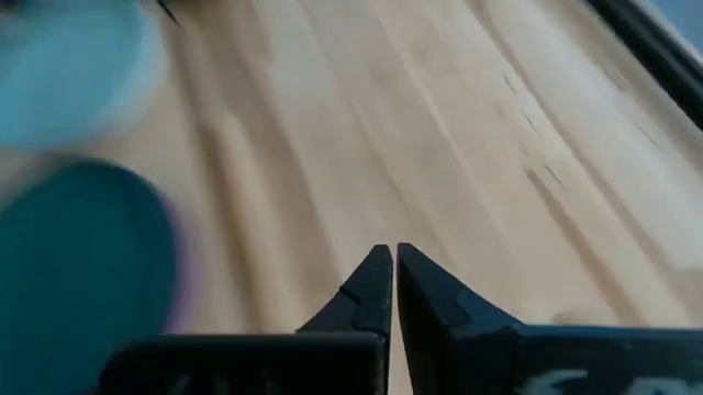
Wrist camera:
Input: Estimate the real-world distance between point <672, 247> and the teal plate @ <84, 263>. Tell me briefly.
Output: Straight-line distance, point <672, 247> to the teal plate @ <84, 263>: 44.8 cm.
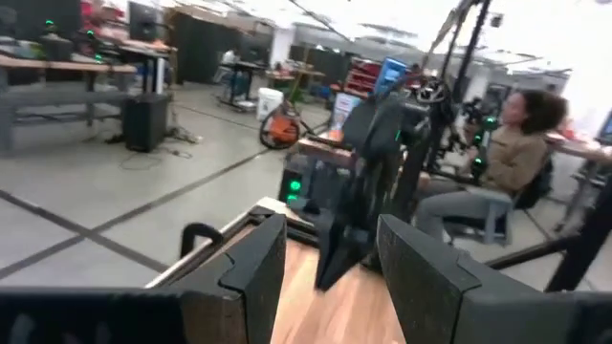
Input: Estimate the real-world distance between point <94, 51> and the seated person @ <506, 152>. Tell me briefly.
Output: Straight-line distance, point <94, 51> to the seated person @ <506, 152>: 401.2 cm.
